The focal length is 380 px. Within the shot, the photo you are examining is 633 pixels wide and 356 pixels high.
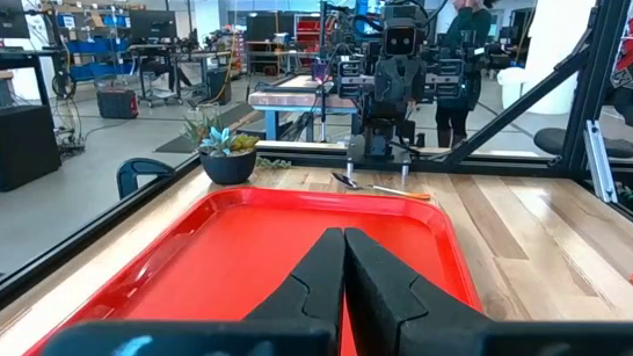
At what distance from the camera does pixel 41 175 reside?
10.546 ft

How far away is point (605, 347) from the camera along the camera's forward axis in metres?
0.036

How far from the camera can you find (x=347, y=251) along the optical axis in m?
0.089

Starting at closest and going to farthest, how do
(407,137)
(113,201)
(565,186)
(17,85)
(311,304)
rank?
(311,304) < (565,186) < (407,137) < (113,201) < (17,85)

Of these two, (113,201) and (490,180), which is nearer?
(490,180)

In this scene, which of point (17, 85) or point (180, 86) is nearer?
point (17, 85)

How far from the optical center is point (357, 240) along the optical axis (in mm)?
95

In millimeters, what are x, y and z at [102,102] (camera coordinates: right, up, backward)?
(-2877, 1012, -4986)

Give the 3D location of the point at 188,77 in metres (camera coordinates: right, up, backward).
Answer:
(-1.878, 1.476, -5.473)

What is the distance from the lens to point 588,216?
0.559 metres

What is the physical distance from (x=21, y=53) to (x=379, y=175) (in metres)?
4.179

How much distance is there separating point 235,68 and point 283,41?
800 millimetres

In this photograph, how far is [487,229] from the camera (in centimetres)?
52.3

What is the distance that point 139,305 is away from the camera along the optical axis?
0.365m

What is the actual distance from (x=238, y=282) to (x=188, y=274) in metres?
0.061

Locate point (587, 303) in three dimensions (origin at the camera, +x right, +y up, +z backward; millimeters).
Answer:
(271, -125, -374)

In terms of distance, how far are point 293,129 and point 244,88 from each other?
3.158 metres

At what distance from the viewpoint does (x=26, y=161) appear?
305.7 centimetres

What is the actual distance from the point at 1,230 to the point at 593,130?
9.969 ft

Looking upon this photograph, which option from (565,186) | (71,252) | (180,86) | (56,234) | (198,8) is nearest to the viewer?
(71,252)

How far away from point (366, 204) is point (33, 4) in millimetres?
4963

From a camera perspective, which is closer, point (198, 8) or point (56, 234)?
point (56, 234)

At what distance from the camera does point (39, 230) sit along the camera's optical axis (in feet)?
7.709
